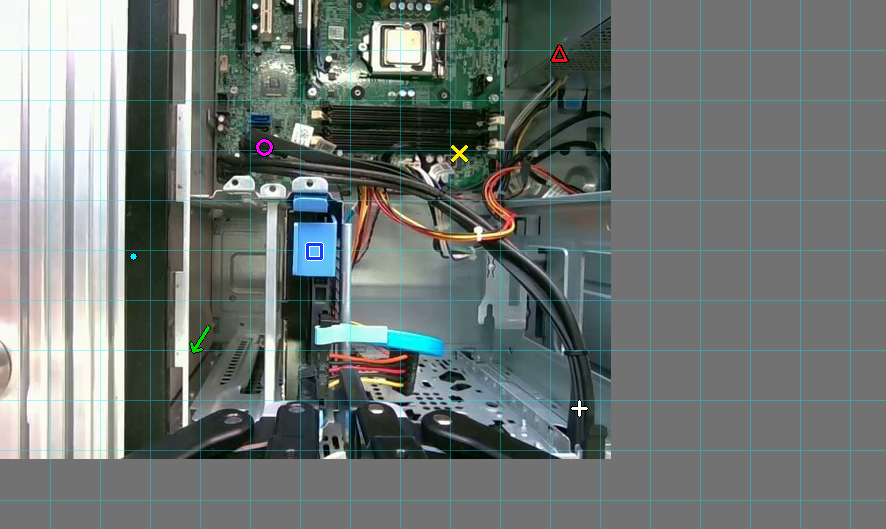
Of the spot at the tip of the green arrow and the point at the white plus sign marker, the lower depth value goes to the point at the white plus sign marker.
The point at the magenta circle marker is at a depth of ten inches.
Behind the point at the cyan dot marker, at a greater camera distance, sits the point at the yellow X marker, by six inches.
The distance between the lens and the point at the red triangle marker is eleven inches.
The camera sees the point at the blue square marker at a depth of seven inches.
